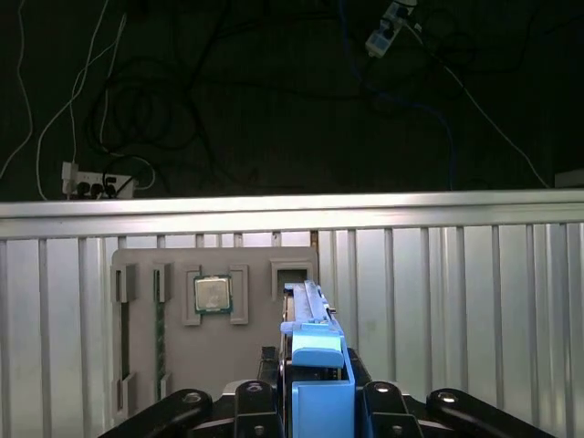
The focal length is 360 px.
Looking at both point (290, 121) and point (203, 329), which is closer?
point (203, 329)

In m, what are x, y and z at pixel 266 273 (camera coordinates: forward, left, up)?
(0.367, 0.026, -0.050)

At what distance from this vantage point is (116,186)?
1171 mm

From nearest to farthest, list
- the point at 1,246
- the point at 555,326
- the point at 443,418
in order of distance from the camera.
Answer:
the point at 443,418
the point at 1,246
the point at 555,326

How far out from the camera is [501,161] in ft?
4.09

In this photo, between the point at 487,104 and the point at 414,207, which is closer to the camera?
the point at 414,207

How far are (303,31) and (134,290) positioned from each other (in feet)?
3.69

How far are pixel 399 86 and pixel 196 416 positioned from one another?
1.31 meters

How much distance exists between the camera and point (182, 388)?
0.36m

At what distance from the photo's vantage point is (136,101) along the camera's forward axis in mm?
1188

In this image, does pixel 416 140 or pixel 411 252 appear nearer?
pixel 411 252

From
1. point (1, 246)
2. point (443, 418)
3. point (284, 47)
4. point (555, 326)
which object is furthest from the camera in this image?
point (284, 47)

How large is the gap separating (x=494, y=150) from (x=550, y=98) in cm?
27.8

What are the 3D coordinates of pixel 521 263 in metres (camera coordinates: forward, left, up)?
(0.394, -0.253, -0.043)

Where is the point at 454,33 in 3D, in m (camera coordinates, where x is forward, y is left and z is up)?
(1.233, -0.562, 0.658)

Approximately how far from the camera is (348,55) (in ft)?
3.99

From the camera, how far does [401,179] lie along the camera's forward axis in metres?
1.23

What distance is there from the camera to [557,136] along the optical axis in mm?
1257

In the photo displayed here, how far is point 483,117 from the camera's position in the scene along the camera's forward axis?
1244mm

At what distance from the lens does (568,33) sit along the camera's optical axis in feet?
4.13

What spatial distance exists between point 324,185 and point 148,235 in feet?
2.93

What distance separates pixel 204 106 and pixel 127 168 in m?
0.33

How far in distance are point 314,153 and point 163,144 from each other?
50.0cm
